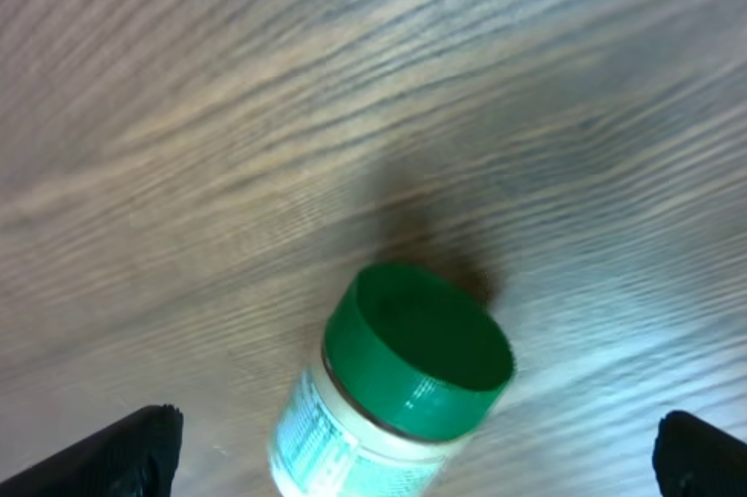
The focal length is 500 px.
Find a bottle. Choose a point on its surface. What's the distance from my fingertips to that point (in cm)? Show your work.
Where the fingertips would meet: pixel (418, 433), depth: about 9.5 cm
Bottle: pixel (404, 378), depth: about 14.2 cm
Forward = object depth - fingertip depth = 14.2 - 9.5 = 4.7 cm
Right of the fingertips: about -0.4 cm
Down from the fingertips: about 0.2 cm
Distance = sqrt(forward^2 + right^2 + down^2) = sqrt(4.7^2 + (-0.4)^2 + 0.2^2) = 4.7 cm
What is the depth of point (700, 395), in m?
0.20
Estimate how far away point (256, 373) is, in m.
0.24
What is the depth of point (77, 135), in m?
0.22
